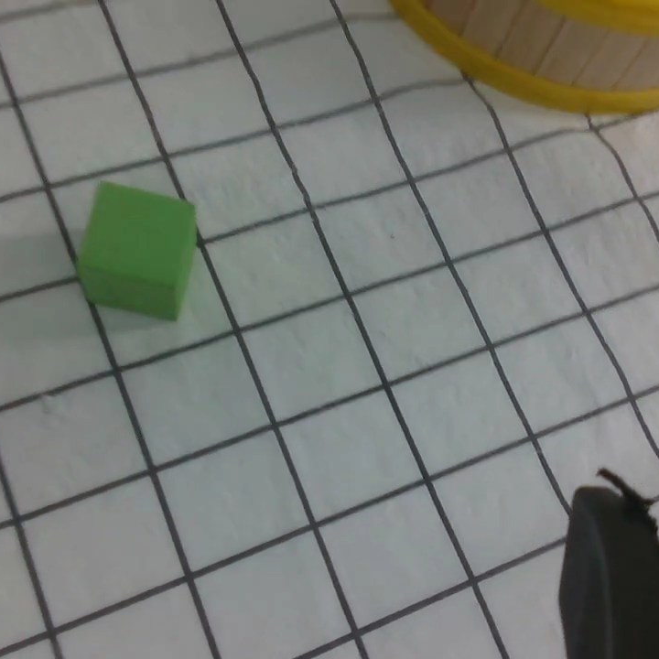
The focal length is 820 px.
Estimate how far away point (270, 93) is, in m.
0.359
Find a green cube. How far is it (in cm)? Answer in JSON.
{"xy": [140, 230], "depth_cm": 28.8}
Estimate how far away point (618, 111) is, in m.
0.376
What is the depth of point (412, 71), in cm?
36.8
